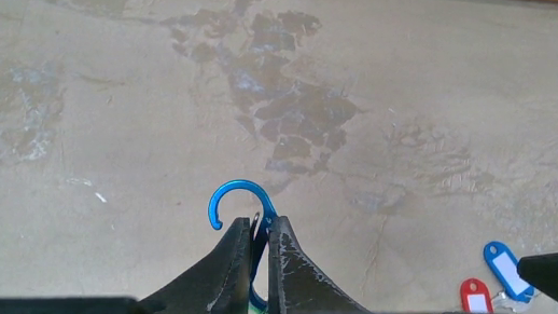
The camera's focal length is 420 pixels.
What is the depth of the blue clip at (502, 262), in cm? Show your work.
Physical size ~ 5.1 cm
Edges: (489, 242), (528, 301)
Size in pixels = sqrt((528 - 489)**2 + (301 - 242)**2) = 71 px
Depth = focal length * physical size / size in pixels = 420 * 5.1 / 71 = 30.2 cm
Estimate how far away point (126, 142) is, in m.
0.306
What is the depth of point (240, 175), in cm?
31.2
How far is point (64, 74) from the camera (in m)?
0.314
